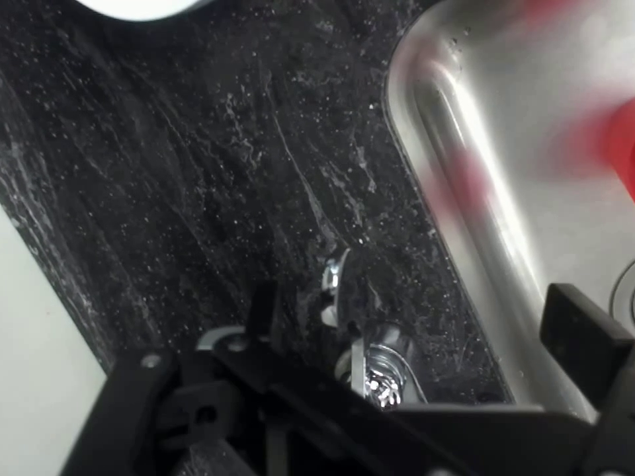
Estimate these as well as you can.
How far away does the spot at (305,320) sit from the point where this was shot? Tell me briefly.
Approximately 28.7 centimetres.
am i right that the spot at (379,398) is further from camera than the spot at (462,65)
no
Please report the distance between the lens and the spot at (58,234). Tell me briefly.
Looks like 19.6 centimetres.
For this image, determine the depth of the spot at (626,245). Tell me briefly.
35.8 centimetres or so.
